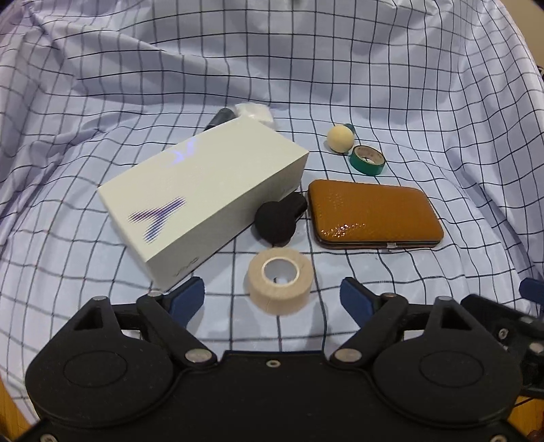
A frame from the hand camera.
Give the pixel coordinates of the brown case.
(374,214)
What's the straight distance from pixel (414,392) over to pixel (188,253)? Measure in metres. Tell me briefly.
Somewhere around 0.172 meters.
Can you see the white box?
Yes
